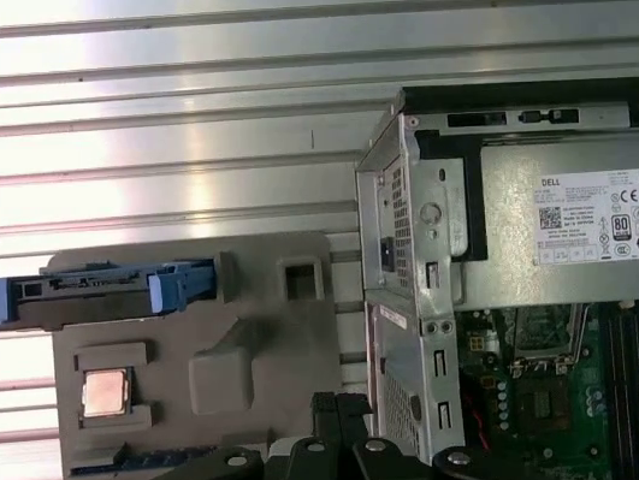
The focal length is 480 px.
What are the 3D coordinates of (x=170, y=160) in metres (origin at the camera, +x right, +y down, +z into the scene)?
(-0.119, -0.063, 0.375)

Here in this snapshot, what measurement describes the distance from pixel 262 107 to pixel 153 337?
0.199 m

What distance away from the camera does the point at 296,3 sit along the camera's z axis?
38.3 centimetres

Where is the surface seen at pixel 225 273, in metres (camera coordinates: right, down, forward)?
(-0.068, 0.024, 0.344)

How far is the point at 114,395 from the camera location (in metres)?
0.351

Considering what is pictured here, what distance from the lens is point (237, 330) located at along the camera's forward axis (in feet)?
1.046

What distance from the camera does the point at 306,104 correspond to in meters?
0.382

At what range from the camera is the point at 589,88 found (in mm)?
214

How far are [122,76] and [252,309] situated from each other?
214 millimetres

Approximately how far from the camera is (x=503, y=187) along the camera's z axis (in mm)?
224

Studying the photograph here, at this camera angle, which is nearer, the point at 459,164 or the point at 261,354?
the point at 459,164

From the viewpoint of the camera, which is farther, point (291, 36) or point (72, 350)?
point (291, 36)

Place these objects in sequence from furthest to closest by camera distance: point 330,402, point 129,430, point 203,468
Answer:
point 129,430 → point 330,402 → point 203,468

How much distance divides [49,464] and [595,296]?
1.298 ft

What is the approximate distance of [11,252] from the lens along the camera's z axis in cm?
36.8

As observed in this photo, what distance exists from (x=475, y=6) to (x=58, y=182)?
0.368 metres

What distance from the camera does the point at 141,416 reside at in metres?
0.352

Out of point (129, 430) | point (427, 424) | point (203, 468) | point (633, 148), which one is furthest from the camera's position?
point (129, 430)

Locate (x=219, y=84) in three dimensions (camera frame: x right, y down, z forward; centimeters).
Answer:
(-8.0, -12.5, 37.9)

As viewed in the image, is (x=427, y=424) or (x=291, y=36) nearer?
(x=427, y=424)

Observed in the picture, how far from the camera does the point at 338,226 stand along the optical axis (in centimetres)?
38.0

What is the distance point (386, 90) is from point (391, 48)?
0.116 ft

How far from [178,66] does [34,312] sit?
237 millimetres
